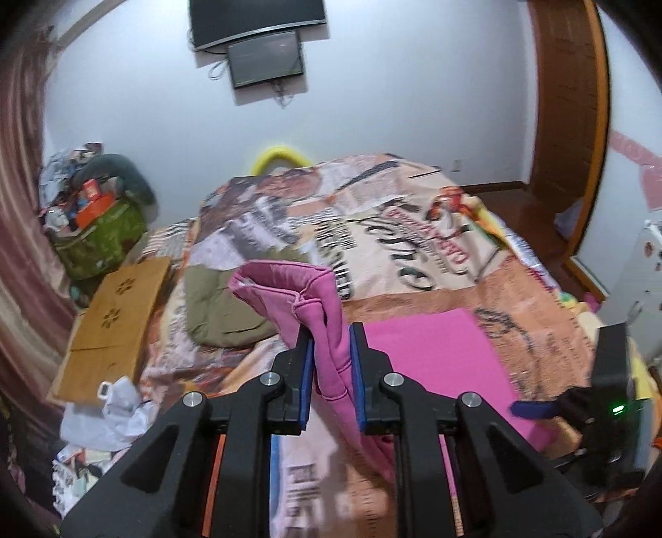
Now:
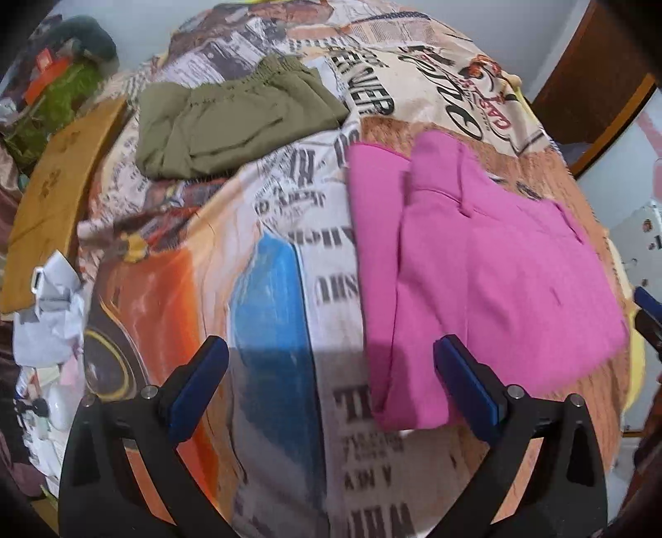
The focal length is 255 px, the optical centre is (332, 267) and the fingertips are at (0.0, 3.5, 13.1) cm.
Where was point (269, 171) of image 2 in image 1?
[275, 348]
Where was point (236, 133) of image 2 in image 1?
[252, 320]
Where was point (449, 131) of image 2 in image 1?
[400, 295]
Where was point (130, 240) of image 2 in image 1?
[186, 384]
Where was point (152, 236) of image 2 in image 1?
[201, 383]
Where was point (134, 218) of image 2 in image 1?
[188, 371]
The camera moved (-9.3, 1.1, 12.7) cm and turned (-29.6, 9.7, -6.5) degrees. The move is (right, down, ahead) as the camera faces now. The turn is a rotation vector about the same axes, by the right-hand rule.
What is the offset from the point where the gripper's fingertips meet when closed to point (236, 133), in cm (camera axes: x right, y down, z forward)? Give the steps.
Match in image 1: (252, 320)
Lens distortion: too large to triangulate
Depth ≈ 24.9 cm
Right of the camera ≈ -11.0 cm
Down from the camera ≈ -15.3 cm
From the fingertips = (right, down, depth) − fingertips = (-11.0, -15.3, 24.9) − (0.0, 3.5, 13.1) = (-11.0, -18.8, 11.8) cm
Would the fingertips close on that exact spot? no
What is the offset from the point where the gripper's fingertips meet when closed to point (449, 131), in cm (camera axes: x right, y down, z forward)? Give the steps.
Match in image 1: (400, 295)
Lens distortion: too large to triangulate
Depth ≈ 24.6 cm
Right of the camera ≈ 13.8 cm
Down from the camera ≈ -15.9 cm
From the fingertips = (right, down, depth) − fingertips = (13.8, -15.9, 24.6) − (0.0, 3.5, 13.1) = (13.8, -19.4, 11.5) cm
Would the fingertips close on that exact spot? no
